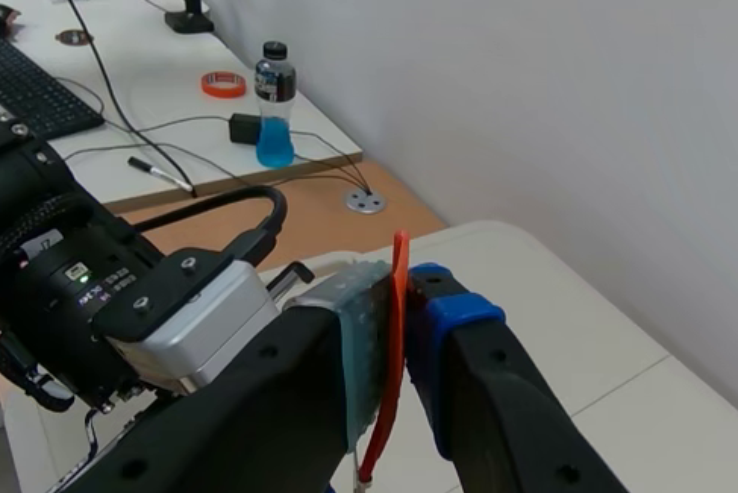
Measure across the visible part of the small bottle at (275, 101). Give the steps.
Actual span ≈ 22.6 cm
Edges: (275, 41), (275, 167)
Span in the image = 167 - 41 = 126 px
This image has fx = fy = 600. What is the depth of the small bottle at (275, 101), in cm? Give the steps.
Distance = focal length * actual span / span in the image = 600 * 22.6 / 126 = 107.6 cm
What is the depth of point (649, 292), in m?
0.779
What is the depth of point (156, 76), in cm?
126.6
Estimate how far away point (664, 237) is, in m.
0.737
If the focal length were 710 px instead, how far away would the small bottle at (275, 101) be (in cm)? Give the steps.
Distance = focal length * actual span / span in the image = 710 * 22.6 / 126 = 127.3 cm
